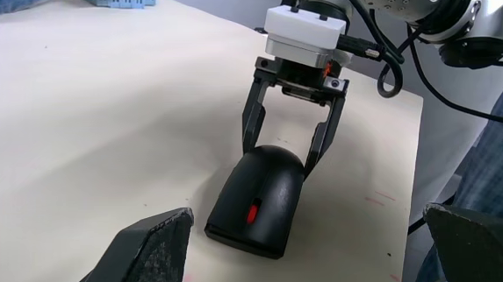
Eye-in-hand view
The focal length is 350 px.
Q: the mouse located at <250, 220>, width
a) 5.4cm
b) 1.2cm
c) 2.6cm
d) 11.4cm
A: a
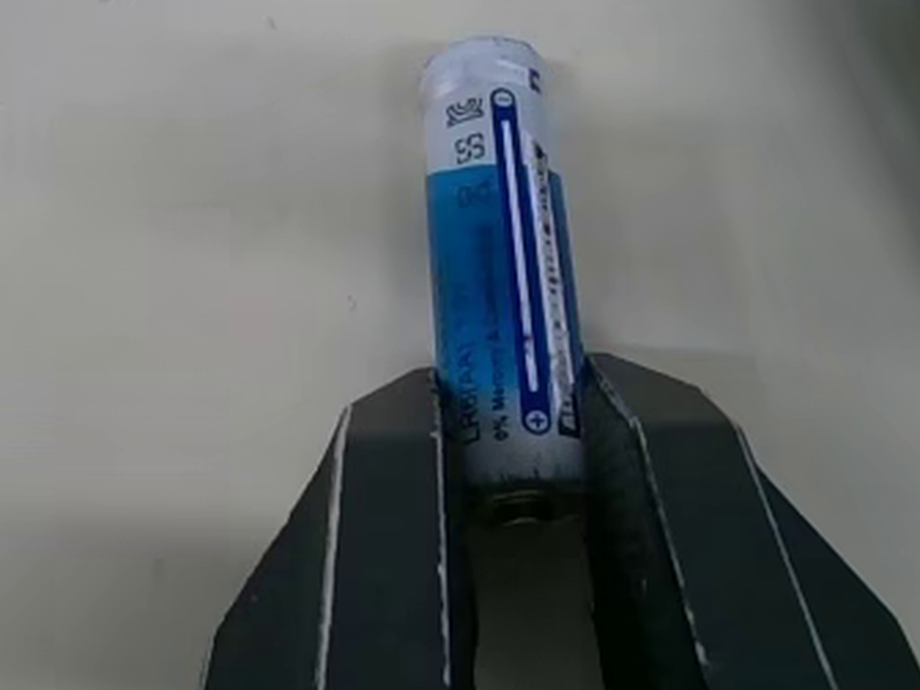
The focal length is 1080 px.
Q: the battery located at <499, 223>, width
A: 1.3cm.
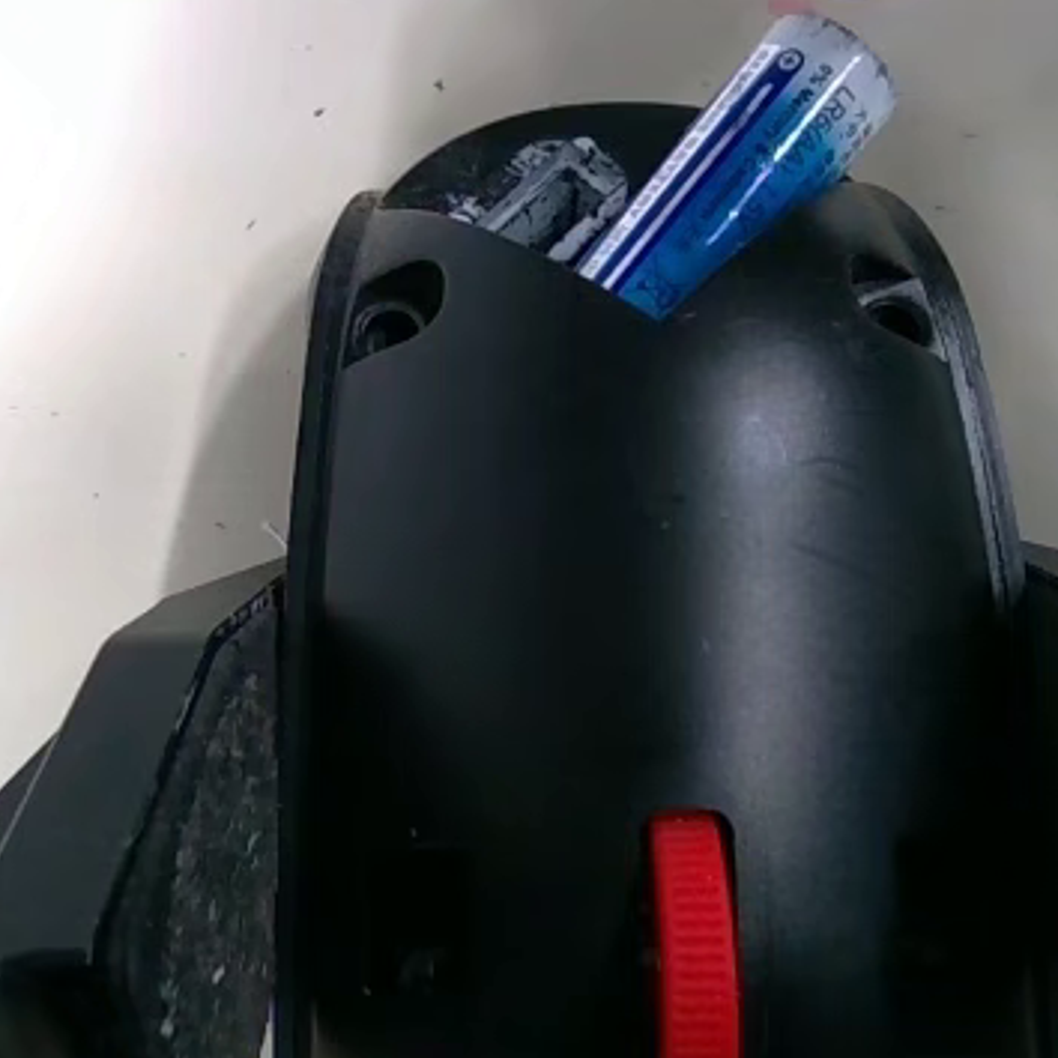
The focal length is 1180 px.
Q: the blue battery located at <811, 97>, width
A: 1.1cm.
